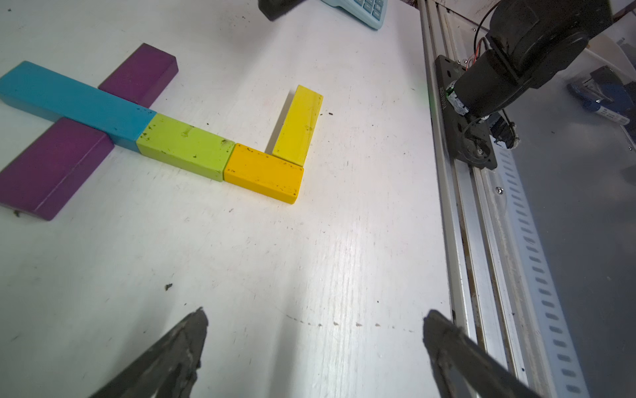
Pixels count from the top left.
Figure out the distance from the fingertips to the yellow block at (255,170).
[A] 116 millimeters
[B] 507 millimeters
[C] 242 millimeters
[A] 116 millimeters

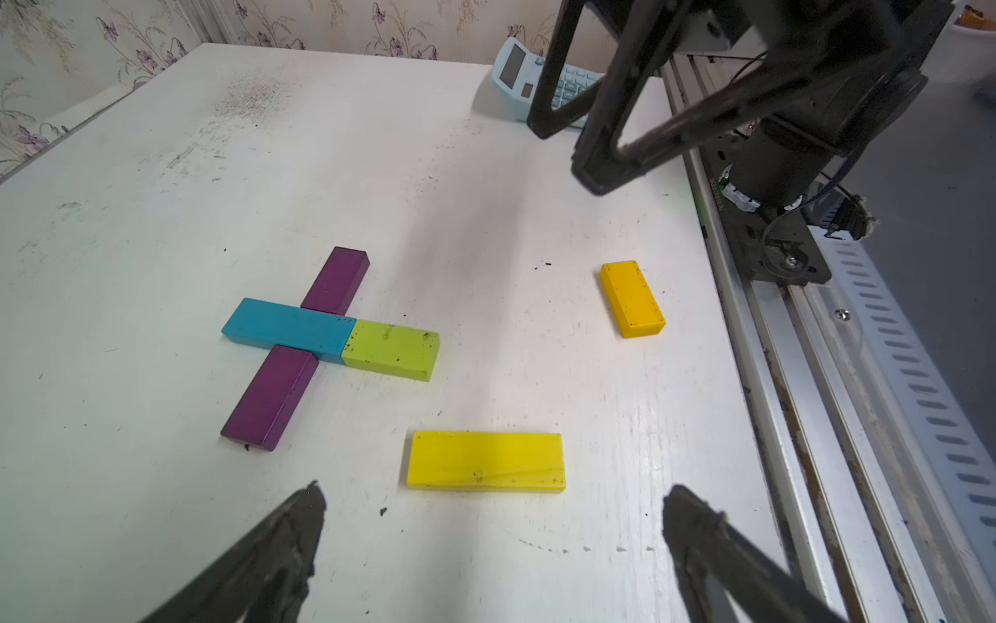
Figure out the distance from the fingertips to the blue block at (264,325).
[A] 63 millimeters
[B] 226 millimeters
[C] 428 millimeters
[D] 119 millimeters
[B] 226 millimeters

